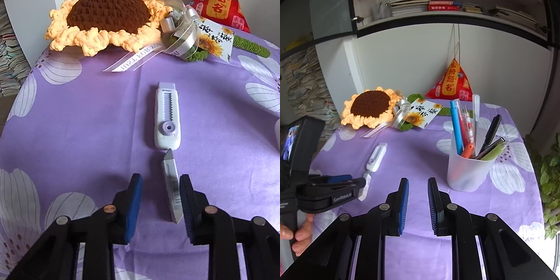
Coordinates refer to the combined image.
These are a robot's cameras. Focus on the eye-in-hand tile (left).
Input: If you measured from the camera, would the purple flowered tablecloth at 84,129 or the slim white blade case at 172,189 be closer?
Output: The slim white blade case is closest.
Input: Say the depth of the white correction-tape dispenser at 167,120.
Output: 15.3 centimeters from the camera.
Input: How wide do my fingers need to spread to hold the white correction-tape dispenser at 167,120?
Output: Best guess: 2.5 centimeters.
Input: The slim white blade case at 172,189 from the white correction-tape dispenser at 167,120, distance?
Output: Around 6.4 centimeters, point to point.
